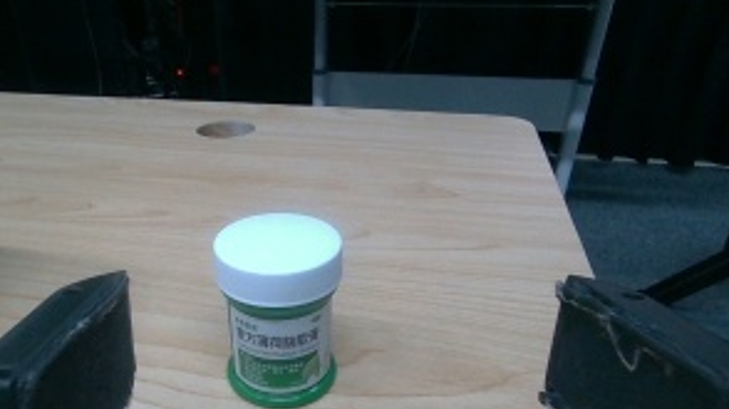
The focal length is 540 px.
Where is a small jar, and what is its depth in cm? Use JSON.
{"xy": [278, 249], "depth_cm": 16.8}
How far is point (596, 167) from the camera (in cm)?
216.4
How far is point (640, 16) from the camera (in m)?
1.839
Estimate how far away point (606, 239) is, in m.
1.662
